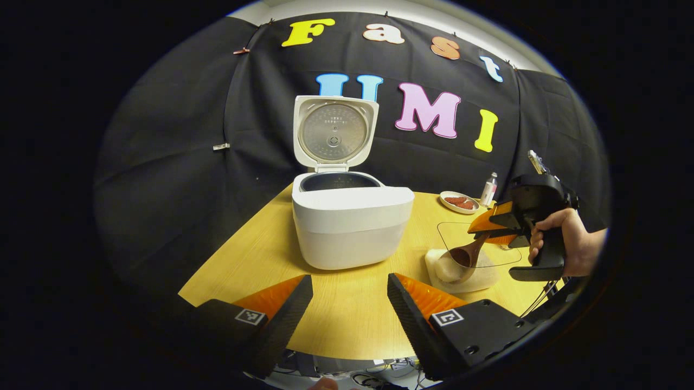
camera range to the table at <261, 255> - 374 mm
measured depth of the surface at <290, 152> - 844 mm
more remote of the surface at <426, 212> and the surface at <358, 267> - The surface at <426, 212>
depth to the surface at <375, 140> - 802 mm
